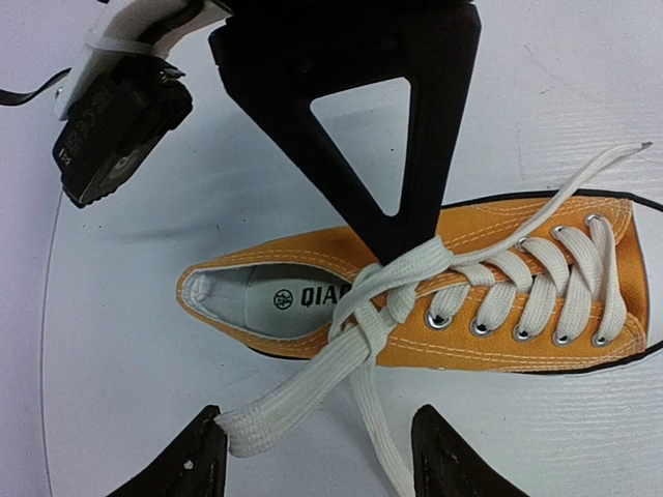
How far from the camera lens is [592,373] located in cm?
13.1

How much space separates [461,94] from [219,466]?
120 millimetres

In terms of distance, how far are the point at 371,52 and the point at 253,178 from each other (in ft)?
0.593

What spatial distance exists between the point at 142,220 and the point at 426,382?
0.272 metres

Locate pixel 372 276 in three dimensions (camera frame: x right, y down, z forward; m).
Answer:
(0.016, 0.011, 0.110)

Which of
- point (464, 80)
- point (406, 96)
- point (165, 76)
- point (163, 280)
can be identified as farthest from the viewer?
point (163, 280)

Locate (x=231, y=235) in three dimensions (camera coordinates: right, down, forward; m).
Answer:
(-0.064, -0.005, 0.244)

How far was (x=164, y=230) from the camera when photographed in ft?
0.918

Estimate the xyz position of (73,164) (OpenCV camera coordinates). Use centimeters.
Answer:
(-8.2, -2.6, 9.4)

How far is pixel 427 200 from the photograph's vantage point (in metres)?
0.102

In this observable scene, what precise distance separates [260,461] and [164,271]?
0.541 feet

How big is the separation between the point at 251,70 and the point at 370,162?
140 millimetres

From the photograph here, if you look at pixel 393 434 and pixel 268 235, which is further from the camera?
pixel 268 235

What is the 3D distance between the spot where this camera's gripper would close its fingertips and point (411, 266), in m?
0.054

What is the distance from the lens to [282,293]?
7.52 inches

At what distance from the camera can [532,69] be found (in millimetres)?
174

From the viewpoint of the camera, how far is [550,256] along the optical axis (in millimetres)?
112

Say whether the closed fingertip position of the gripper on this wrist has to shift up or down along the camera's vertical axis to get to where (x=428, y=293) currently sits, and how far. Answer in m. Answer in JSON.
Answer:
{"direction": "up", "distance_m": 0.034}

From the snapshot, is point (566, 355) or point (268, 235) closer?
point (566, 355)

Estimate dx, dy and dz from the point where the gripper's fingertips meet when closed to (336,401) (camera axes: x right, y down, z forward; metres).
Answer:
(0.007, 0.038, 0.093)

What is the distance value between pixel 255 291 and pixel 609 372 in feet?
0.648

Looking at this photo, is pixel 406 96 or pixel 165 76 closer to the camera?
pixel 165 76

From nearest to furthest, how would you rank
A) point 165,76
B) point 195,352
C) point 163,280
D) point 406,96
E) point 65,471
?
1. point 165,76
2. point 406,96
3. point 195,352
4. point 163,280
5. point 65,471

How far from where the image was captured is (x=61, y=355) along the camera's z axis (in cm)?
33.5

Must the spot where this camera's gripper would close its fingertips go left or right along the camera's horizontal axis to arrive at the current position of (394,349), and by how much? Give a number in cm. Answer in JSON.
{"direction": "right", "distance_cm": 2.6}

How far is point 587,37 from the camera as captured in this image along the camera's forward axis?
0.159m

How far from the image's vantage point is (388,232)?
108 millimetres
